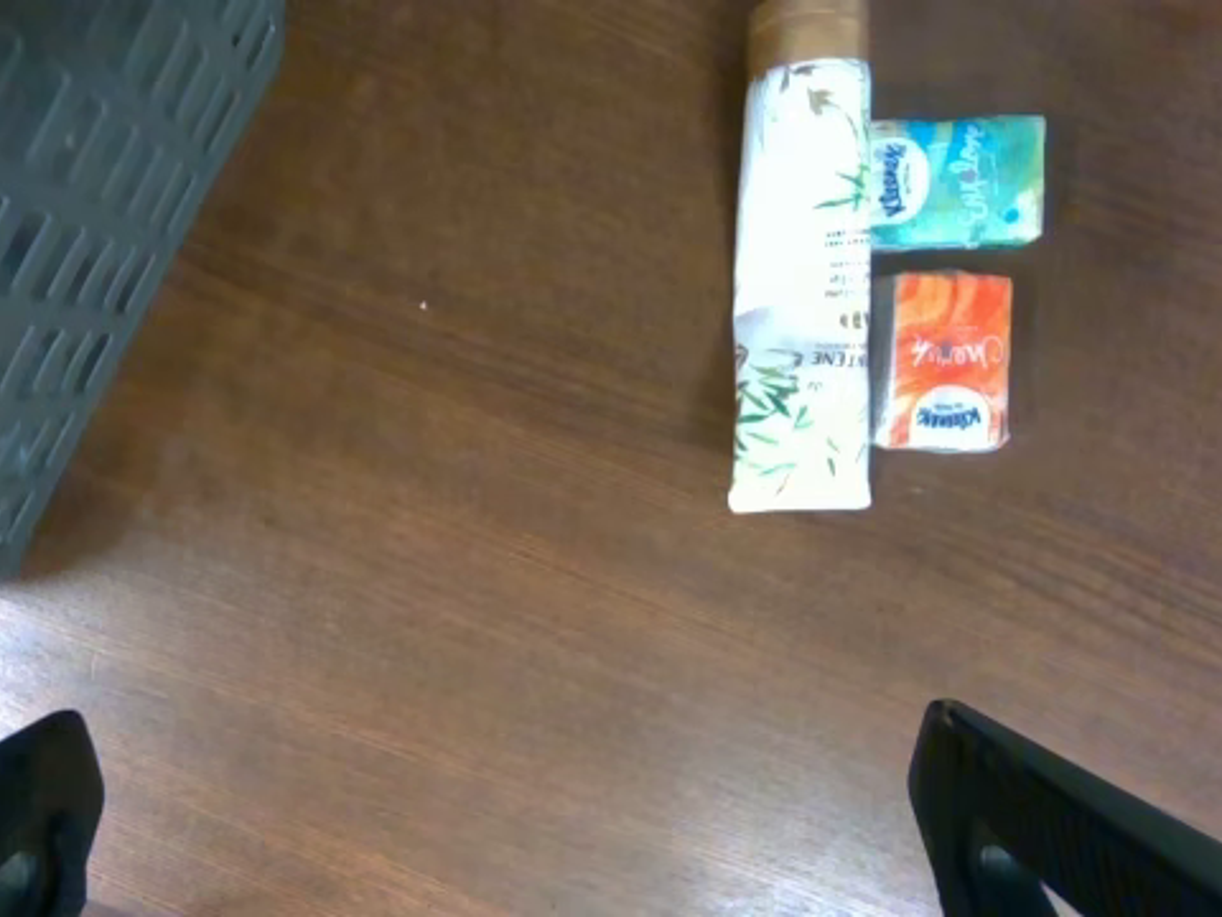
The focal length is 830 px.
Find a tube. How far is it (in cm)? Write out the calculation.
Pixel: (805, 161)
Opposite edges: (736, 255), (868, 256)
Apparent size = √((868 - 736)² + (256 - 255)²) = 132 px
Physical size ≈ 5.2 cm
Depth = focal length · physical size / apparent size = 830 · 5.2 / 132 = 32.7 cm
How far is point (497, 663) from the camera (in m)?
0.384
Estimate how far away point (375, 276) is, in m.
0.374
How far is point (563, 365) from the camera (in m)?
0.376
